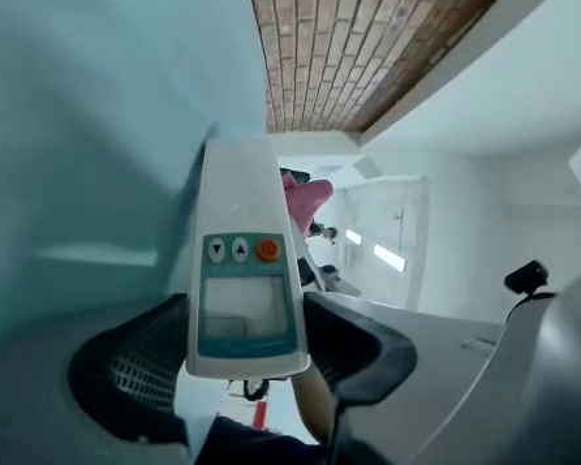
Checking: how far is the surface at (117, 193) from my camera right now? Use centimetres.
The surface at (117, 193) sits about 6.0cm away.
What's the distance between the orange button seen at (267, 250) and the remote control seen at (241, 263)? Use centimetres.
Roughly 1.4cm.
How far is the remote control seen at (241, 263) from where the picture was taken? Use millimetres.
About 92mm.
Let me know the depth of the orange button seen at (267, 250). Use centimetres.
Around 9.6cm.
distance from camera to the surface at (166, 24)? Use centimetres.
About 6.6cm from the camera.
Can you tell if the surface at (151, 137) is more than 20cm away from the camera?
no
